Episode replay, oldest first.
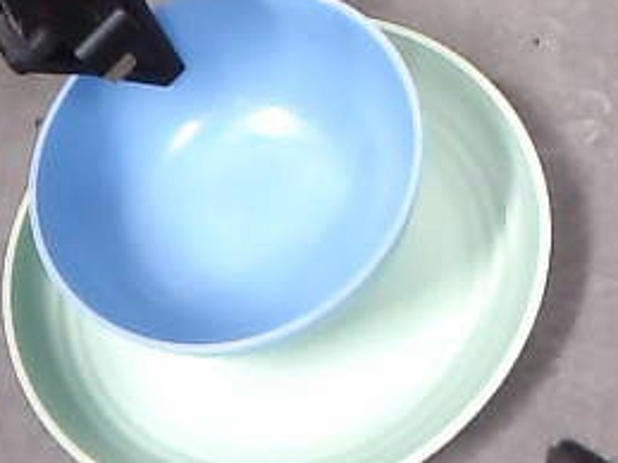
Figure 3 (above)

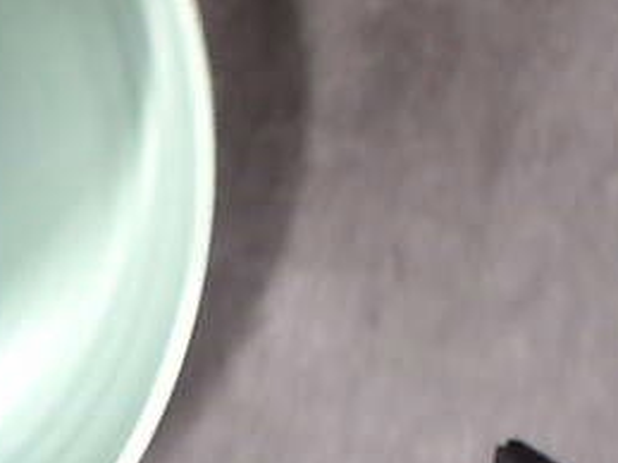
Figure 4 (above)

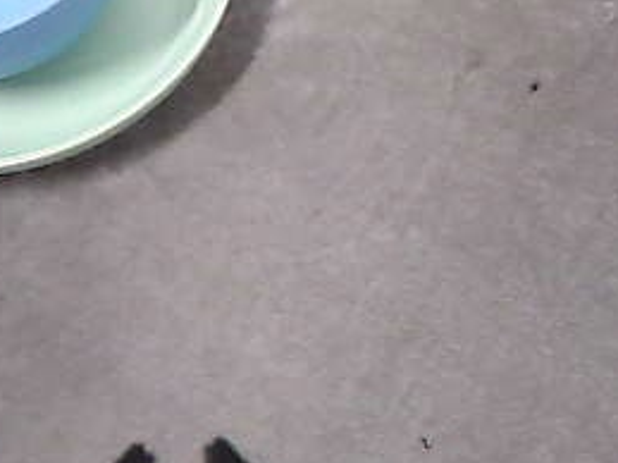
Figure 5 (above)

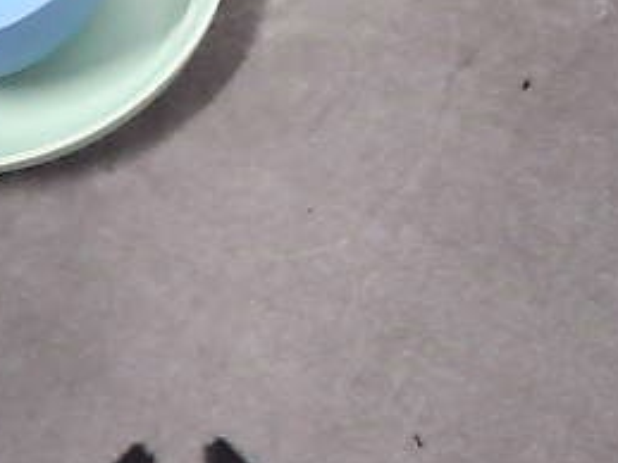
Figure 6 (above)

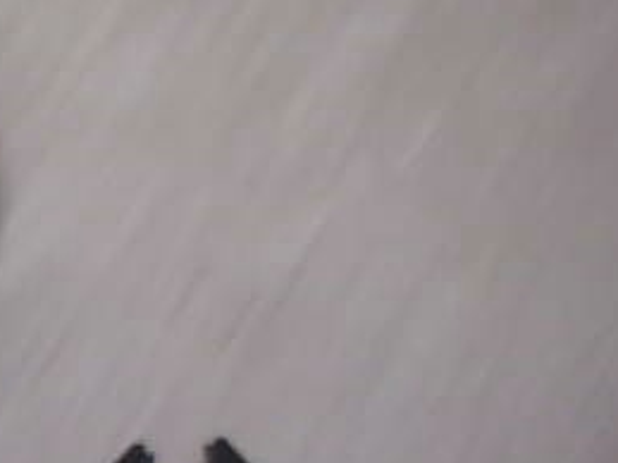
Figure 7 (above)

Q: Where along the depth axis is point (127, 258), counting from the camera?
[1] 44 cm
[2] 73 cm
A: 1
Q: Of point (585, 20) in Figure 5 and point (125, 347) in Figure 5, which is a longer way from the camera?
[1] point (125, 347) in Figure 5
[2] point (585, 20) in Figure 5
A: 2
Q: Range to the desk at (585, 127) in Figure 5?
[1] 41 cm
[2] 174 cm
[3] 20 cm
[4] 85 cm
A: 1
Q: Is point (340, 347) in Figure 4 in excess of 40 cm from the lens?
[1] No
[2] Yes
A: 1
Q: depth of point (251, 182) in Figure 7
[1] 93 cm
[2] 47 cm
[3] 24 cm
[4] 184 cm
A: 2
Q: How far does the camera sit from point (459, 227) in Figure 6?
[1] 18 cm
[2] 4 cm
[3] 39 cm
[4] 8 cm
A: 3
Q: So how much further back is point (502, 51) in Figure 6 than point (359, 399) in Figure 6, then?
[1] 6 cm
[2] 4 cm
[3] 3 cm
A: 1
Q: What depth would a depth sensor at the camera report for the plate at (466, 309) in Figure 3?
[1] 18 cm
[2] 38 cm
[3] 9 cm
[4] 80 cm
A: 2
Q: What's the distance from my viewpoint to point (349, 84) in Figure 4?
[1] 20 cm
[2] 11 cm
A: 1
